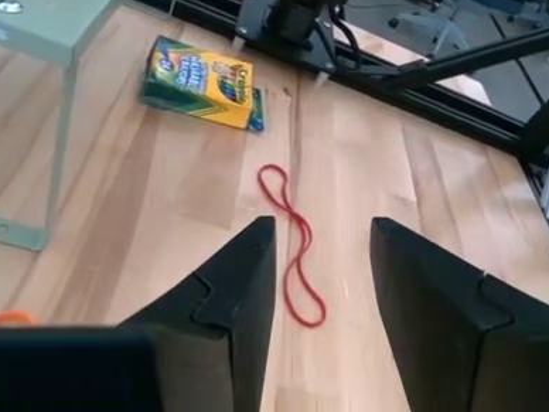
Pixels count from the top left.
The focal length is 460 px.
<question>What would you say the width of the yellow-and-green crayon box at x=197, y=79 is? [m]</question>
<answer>approximately 0.097 meters</answer>
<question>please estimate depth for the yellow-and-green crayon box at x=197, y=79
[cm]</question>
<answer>approximately 42.1 centimeters</answer>
